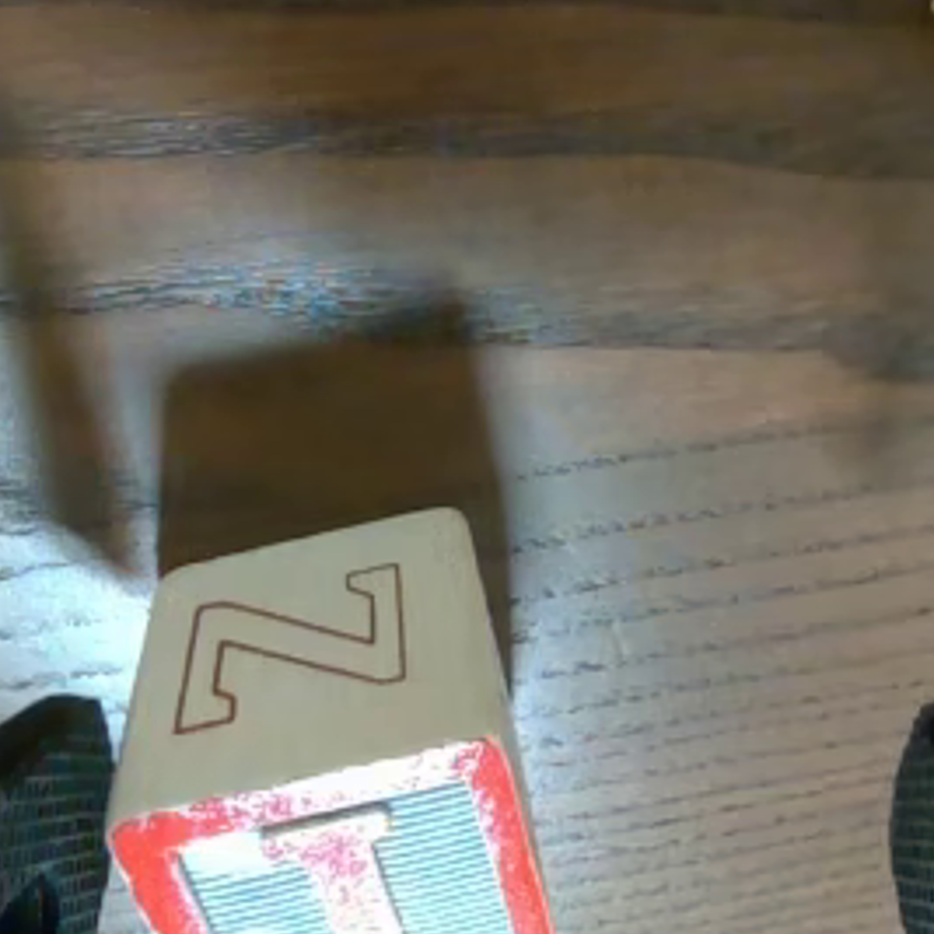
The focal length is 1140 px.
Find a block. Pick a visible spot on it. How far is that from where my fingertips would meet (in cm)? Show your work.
Where the fingertips would meet: at (485, 759), depth ≈ 9.5 cm
Block: at (327, 862), depth ≈ 8.6 cm
Ahead = object depth − fingertip depth = 8.6 − 9.5 = -0.9 cm
Right of the fingertips ≈ -1.2 cm
Down from the fingertips ≈ 0.5 cm
Distance = √(ahead² + right² + down²) = √((-0.9)² + (-1.2)² + 0.5²) = 1.6 cm
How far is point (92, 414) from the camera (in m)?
0.10
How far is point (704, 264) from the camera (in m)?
0.10
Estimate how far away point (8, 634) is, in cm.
10.9
